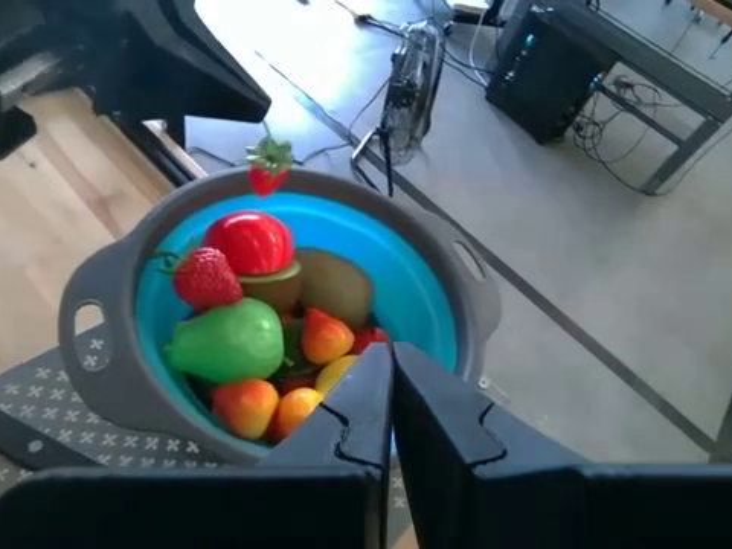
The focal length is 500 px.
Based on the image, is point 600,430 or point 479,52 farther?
point 479,52

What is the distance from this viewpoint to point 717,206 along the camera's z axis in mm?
2968

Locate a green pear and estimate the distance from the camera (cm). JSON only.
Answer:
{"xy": [229, 339], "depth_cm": 24.9}

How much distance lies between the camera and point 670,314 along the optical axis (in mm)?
2183

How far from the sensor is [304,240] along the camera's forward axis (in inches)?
13.52

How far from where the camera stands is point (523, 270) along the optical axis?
2.049 m

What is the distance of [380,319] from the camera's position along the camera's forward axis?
0.337 metres

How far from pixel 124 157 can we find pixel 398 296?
421 mm

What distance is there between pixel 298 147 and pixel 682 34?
2.492 meters

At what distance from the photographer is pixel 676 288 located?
2324 millimetres

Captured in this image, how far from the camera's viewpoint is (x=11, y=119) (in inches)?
7.09

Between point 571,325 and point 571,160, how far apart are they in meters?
1.213

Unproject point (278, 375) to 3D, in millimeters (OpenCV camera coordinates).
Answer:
(-51, 59, 287)

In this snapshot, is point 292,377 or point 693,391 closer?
point 292,377

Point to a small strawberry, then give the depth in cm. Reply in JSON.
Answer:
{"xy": [266, 166], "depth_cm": 28.1}

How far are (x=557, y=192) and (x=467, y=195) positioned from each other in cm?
57.3

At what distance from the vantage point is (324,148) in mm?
2115

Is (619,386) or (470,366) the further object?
(619,386)

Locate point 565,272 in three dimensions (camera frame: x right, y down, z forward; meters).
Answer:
(0.851, -0.010, 2.138)
